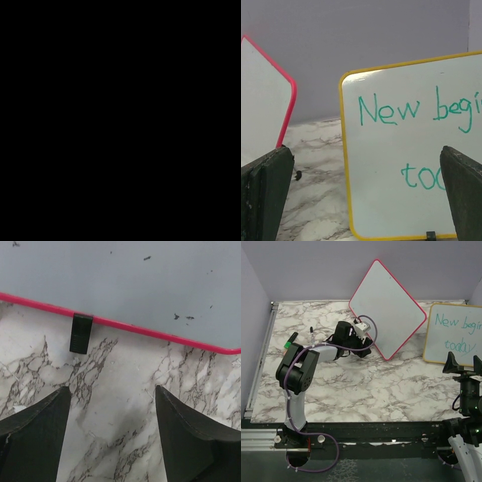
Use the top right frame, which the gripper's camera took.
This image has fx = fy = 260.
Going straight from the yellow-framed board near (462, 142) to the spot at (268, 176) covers 33.3 cm.
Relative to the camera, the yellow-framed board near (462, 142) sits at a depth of 38.5 cm.
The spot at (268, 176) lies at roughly 11.6 cm from the camera.
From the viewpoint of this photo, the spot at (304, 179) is 57.3 cm away.
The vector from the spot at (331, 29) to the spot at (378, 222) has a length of 48.2 cm.
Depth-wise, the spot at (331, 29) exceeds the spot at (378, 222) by 26.0 cm.
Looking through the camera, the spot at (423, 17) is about 65.0 cm away.
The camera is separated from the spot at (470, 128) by 38.4 cm.
